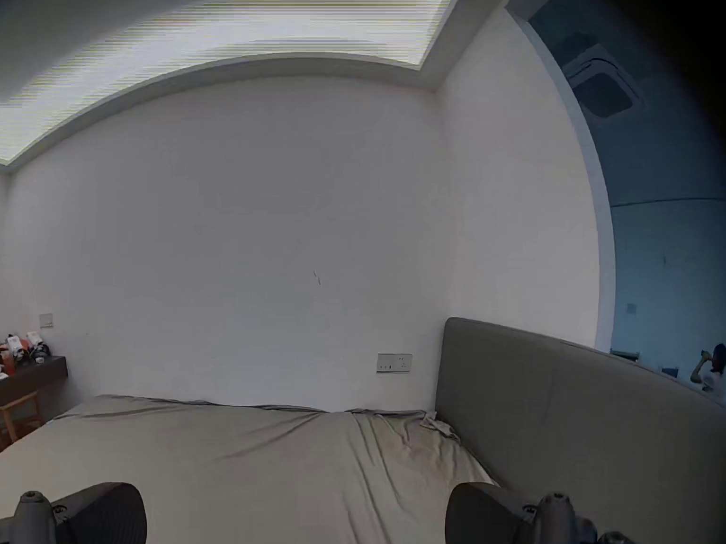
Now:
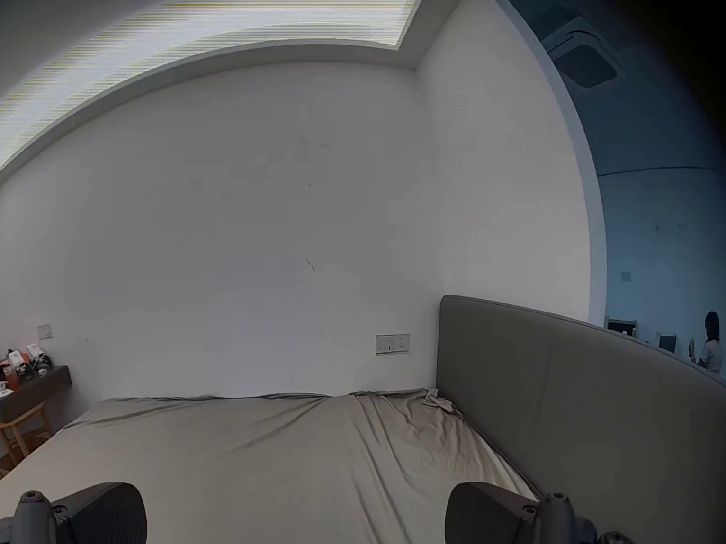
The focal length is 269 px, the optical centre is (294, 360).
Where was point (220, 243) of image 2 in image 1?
[229, 248]
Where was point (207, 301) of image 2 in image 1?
[210, 305]
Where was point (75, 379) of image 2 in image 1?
[71, 372]
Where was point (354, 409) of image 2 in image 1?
[350, 426]
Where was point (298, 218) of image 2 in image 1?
[308, 230]
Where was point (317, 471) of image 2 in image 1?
[307, 485]
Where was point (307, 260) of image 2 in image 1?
[314, 273]
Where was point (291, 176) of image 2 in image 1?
[305, 188]
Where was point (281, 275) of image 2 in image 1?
[287, 286]
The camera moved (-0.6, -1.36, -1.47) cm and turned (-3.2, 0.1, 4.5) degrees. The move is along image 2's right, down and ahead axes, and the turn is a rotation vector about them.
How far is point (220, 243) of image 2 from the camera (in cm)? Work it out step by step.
Same point in image 1: (229, 248)
Lens distortion: too large to triangulate
Estimated depth ~ 117.6 cm
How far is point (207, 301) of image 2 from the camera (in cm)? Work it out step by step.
Same point in image 1: (210, 305)
Lens distortion: small
Corrected for the turn = (210, 305) rotated by (3.2, -0.1, -4.5) degrees = (204, 296)
Parallax in y = 296 - 301 = -5 px, too small to triangulate
Estimated depth ~ 126.0 cm
